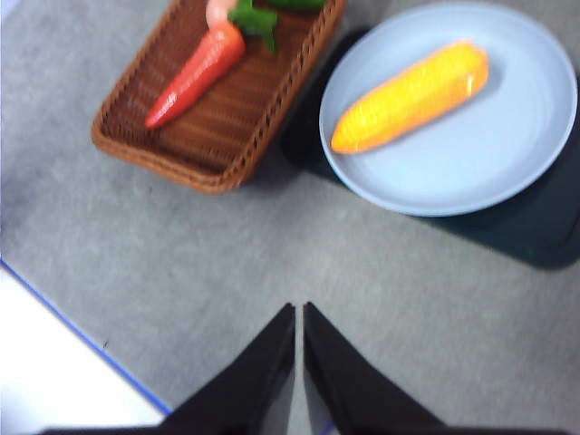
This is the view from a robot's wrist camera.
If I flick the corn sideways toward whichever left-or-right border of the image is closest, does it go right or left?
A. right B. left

A.

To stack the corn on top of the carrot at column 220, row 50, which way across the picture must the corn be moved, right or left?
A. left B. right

A.

